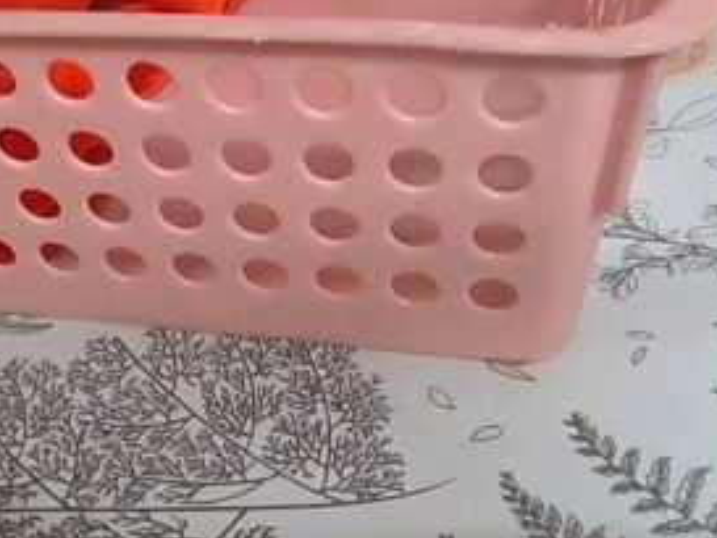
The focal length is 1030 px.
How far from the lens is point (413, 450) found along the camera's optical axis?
7.92 inches

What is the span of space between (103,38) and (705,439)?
0.434ft

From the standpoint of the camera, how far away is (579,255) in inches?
7.50

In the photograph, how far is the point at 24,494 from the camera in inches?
7.68

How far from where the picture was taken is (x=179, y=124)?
177 millimetres

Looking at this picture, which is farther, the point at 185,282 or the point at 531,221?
the point at 185,282

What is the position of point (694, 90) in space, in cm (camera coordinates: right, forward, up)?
(8.4, 27.7, 4.4)

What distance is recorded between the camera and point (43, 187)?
0.19 m

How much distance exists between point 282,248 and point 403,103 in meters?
0.04

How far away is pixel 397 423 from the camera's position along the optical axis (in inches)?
8.11

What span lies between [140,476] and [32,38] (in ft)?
0.28

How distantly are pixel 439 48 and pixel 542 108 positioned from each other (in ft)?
0.06

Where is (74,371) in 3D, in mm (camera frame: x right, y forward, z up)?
(-62, 218, -22)

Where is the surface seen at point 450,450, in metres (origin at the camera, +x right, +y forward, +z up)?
(0.017, 0.201, -0.035)

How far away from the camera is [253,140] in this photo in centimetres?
17.7

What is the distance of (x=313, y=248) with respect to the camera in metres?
0.20

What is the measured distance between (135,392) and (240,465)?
0.03m

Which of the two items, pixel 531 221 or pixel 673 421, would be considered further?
pixel 673 421

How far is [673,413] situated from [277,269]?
0.08 meters

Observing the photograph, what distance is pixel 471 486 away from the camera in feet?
0.64
